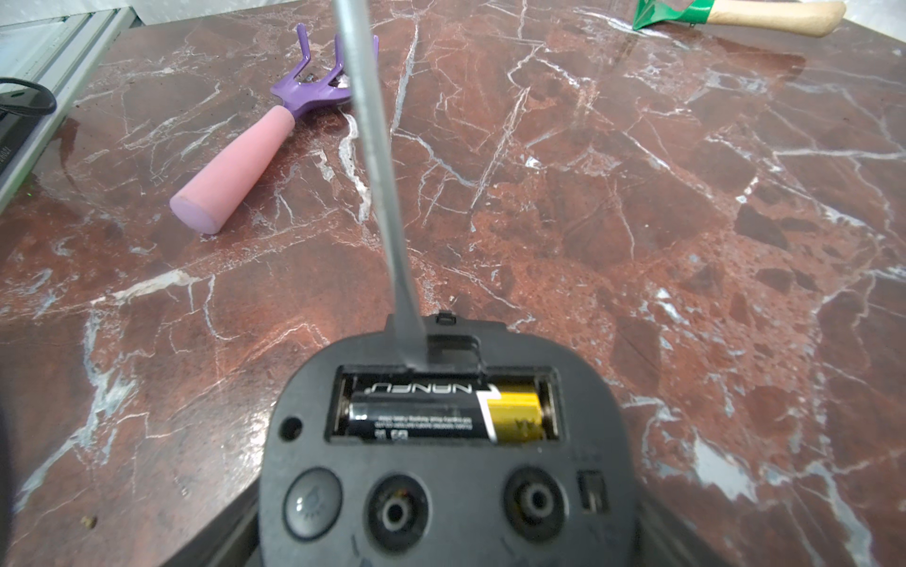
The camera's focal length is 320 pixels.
lateral and vertical end effector move to the pink handle at column 235, row 161: left: 12.9 centimeters; up: 6.5 centimeters
remaining fingertip advance to the pink handle at column 235, row 161: 14.2 centimeters
